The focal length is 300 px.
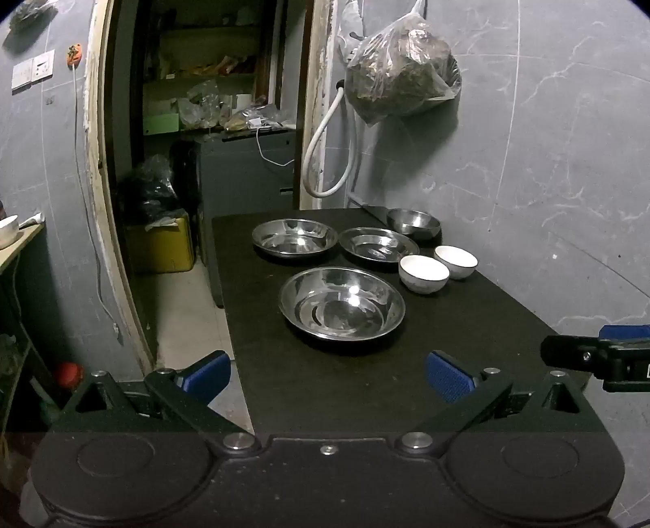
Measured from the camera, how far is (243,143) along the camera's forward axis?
46.42 inches

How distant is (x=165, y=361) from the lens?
47.50 inches

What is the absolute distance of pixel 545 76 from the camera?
323mm

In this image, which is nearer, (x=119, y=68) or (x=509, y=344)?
(x=509, y=344)

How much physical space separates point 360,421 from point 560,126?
20.50 inches

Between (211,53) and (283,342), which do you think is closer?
(283,342)

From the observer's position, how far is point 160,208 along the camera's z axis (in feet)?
5.128

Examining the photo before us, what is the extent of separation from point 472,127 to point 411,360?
0.480m

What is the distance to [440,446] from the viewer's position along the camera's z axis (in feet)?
0.180

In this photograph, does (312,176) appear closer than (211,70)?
Yes

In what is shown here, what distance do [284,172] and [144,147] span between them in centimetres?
117.2

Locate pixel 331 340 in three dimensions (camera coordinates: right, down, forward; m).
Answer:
(0.003, 0.067, 0.332)

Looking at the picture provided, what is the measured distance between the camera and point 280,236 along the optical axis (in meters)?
0.592

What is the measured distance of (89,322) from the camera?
2.874 ft

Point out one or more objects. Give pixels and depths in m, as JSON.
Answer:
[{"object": "hanging plastic bag", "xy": [402, 69], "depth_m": 0.485}, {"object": "pantry shelf", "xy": [211, 81], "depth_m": 1.637}, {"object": "dark tabletop", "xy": [333, 390], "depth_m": 0.301}]

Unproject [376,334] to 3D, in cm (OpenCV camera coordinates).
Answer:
(5.4, 6.2, 34.1)

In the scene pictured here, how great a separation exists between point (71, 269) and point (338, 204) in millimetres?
997

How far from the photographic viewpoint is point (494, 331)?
0.405 m
